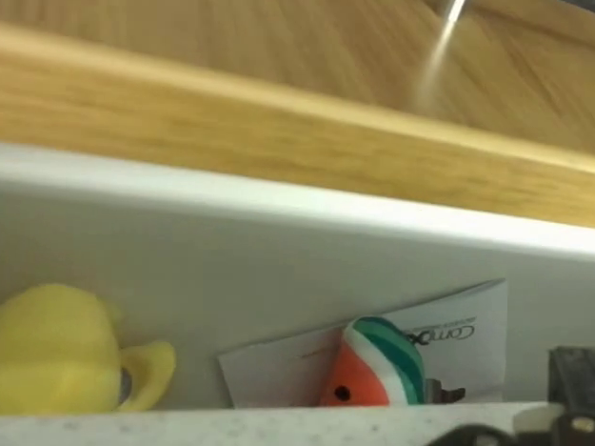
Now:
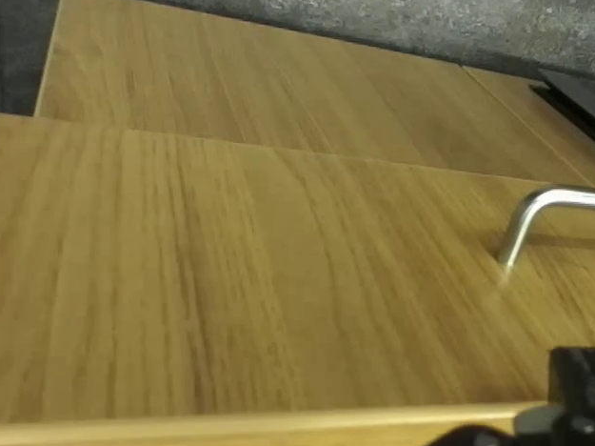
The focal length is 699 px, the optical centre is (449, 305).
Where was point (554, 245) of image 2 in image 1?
[508, 22]
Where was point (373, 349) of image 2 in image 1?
[253, 32]
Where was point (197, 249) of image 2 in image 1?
out of view
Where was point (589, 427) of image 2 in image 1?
on the gripper
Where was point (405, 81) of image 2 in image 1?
out of view
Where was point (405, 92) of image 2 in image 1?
out of view
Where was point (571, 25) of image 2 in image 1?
out of view
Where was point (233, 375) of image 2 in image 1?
out of view
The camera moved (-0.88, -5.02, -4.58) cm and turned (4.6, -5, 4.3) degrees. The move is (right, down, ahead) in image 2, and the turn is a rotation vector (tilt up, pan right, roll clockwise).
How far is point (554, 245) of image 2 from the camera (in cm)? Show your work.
Match in image 1: (508, 22)
Lens distortion: small
Corrected for the turn = (508, 22) rotated by (-4.6, 5, -4.3) degrees = (548, 77)
Parallax in y = 77 − 245 = -168 px
Pixels from centre = 77 − 305 = -228 px
Depth = (focal length × move down − pixels from centre × move ahead) ÷ parallax = (699 × (-5.02) − (-228) × (-4.58)) ÷ (-168) = (-3508.98 − 1044.24) ÷ (-168) = -4553.22 ÷ (-168) = 27.1 cm
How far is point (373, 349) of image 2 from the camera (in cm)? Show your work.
Match in image 1: (253, 32)
Lens distortion: small
Corrected for the turn = (253, 32) rotated by (-4.6, 5, -4.3) degrees = (305, 112)
Parallax in y = 112 − 349 = -237 px
Pixels from centre = 112 − 305 = -193 px
Depth = (focal length × move down − pixels from centre × move ahead) ÷ parallax = (699 × (-5.02) − (-193) × (-4.58)) ÷ (-237) = (-3508.98 − 883.94) ÷ (-237) = -4392.92 ÷ (-237) = 18.5 cm
